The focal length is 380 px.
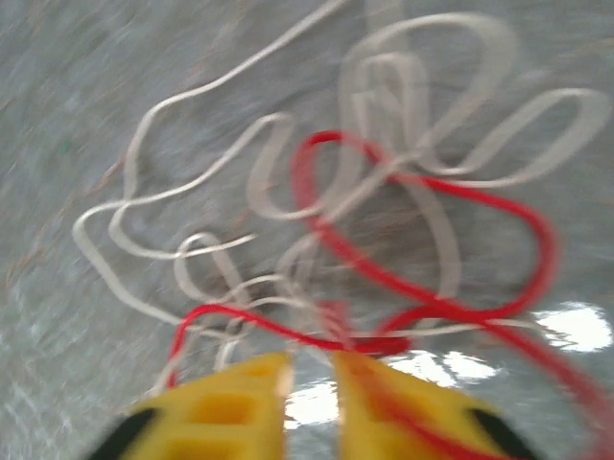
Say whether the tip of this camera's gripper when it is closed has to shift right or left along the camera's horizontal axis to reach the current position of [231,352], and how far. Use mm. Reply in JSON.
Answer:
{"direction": "left", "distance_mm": 30}

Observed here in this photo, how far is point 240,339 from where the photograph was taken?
0.139 m

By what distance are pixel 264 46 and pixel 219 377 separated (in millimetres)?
101

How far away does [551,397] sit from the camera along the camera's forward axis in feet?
0.365

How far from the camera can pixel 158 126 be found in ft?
0.450

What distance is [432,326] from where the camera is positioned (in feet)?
0.389

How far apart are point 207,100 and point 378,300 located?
90 mm

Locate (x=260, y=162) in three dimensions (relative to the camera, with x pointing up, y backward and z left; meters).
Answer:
(0.022, -0.128, 0.017)

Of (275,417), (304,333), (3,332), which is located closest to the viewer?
(275,417)

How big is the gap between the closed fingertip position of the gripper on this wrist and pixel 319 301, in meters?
0.036

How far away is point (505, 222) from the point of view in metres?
0.109

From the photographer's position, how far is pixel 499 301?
0.112 metres

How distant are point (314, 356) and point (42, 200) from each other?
13.1cm

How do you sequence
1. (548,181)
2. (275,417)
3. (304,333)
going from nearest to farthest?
(275,417), (548,181), (304,333)

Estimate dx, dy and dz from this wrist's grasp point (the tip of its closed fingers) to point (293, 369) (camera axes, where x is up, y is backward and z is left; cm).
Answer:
(-1.6, -4.1, 0.7)

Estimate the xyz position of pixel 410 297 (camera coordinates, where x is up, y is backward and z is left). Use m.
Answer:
(-0.023, -0.119, -0.032)

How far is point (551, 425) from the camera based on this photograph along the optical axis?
0.368 ft

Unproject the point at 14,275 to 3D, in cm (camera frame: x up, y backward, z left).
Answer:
(-2.2, -16.8, 13.4)

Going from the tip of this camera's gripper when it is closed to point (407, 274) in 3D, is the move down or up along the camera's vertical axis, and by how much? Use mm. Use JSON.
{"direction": "up", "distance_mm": 20}

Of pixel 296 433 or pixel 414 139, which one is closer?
pixel 414 139

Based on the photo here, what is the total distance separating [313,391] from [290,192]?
71mm

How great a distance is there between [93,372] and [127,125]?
107 millimetres

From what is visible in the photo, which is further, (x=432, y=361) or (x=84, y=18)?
(x=84, y=18)

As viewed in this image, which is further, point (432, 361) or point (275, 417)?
point (432, 361)

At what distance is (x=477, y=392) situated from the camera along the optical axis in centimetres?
11.7

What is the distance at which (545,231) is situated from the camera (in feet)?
0.347

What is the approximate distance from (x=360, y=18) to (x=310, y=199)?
0.189 feet
